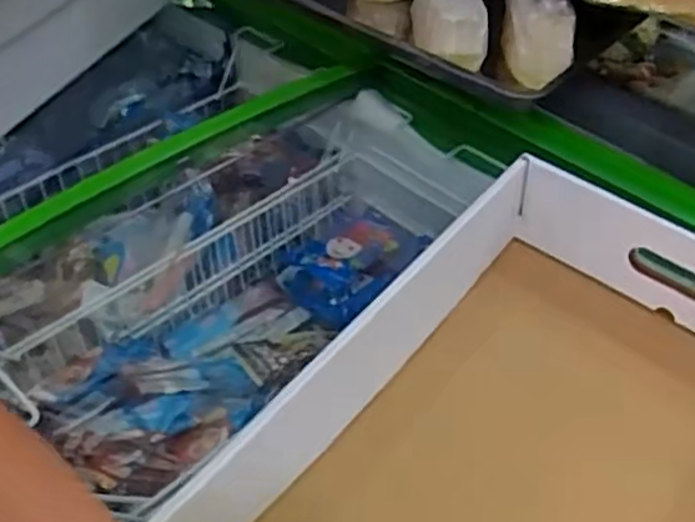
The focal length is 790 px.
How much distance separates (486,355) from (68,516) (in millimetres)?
376

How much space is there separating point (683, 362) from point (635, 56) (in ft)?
3.50

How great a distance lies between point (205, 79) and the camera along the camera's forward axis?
1.33 meters

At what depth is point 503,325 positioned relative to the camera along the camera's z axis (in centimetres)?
71.2

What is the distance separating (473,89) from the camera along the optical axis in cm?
99.0

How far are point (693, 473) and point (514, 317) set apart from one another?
0.663 ft

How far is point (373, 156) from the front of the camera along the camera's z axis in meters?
1.17

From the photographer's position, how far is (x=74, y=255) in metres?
1.16

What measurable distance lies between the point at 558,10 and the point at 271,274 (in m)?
0.55

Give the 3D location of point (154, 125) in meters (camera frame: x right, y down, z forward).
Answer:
(-0.289, -0.210, 1.237)

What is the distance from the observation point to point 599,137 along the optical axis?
984mm

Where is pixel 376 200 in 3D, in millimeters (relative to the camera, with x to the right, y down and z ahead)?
(50, -95, 1218)

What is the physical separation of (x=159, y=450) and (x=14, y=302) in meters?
0.33

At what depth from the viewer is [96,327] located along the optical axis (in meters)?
1.06

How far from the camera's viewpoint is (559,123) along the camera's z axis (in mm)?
971

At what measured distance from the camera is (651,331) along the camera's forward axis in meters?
0.70

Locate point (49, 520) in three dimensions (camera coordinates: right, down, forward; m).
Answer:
(-0.145, 0.127, 0.417)
